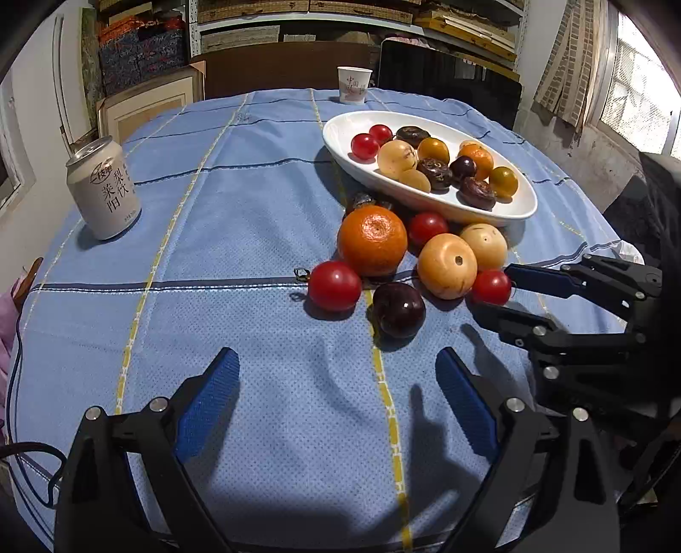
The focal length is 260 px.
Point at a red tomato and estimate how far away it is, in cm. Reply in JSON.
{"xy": [490, 287], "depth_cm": 14.9}
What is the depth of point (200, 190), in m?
0.228
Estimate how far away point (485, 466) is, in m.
0.098
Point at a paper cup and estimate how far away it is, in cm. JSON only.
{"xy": [354, 84], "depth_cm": 42.0}
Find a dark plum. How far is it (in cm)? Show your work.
Position in the image: (399, 309)
Opposite edges: (397, 282), (398, 341)
Span in the image = √((398 - 397)² + (341 - 282)²) = 59 px
Physical span ≈ 3.2 cm
Distance from the camera = focal length · physical span / span in the image = 260 · 3.2 / 59 = 14.1 cm
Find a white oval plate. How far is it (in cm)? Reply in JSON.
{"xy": [516, 207], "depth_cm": 23.2}
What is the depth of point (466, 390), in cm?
8.0
